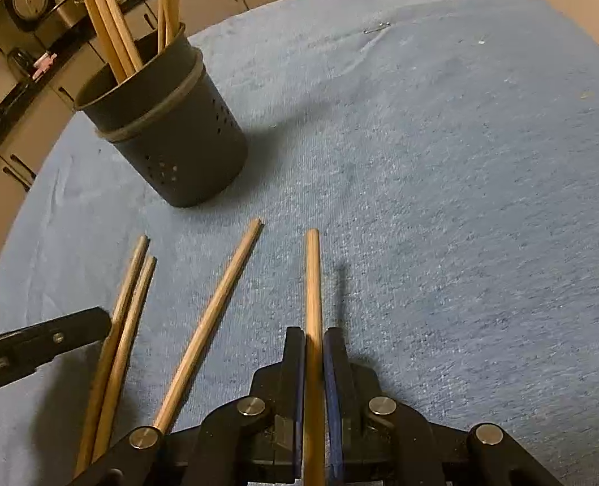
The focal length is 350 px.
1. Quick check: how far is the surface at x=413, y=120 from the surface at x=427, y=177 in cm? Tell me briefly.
Somewhere around 4.7 cm.
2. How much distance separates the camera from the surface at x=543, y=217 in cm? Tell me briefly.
Looks like 13.2 cm.
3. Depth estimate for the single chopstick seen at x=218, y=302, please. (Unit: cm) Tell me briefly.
16.8 cm from the camera.
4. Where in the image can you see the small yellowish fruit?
I don't see a small yellowish fruit.
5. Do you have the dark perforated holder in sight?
Yes.
